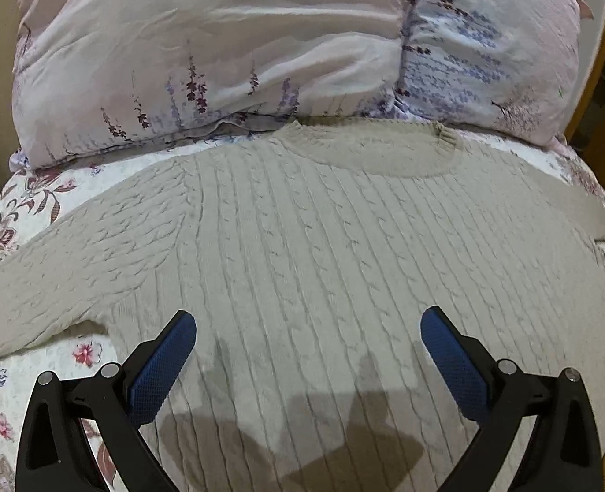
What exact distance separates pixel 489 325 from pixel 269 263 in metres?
0.16

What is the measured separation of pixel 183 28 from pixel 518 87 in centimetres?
44.2

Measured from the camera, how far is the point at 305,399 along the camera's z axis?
126mm

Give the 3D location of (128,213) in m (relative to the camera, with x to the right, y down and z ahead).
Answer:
(-0.143, -0.025, 0.189)

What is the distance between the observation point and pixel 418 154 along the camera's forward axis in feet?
0.86

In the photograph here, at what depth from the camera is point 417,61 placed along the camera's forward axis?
267mm

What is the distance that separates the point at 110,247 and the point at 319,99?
0.23m

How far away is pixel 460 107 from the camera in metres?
0.29

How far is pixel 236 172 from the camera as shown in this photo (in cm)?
22.3

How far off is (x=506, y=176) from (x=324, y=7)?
11.02 inches

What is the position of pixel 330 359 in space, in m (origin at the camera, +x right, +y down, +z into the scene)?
(0.015, 0.062, 0.140)

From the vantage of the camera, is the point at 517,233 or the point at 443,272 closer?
the point at 443,272

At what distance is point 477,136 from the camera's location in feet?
1.05

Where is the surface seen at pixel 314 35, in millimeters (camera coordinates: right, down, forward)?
(10, -201, 202)

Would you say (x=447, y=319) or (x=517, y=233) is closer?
(x=447, y=319)

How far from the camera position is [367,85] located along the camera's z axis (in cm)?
24.6

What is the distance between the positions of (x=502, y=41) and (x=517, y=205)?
236 mm

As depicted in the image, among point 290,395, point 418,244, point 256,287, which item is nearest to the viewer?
point 290,395

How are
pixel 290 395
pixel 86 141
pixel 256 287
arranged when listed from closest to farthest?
pixel 290 395
pixel 256 287
pixel 86 141

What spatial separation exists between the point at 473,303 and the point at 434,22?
329 millimetres

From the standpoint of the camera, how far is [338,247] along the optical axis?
18.5 cm

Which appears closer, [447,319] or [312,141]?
[447,319]

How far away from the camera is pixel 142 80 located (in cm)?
18.5
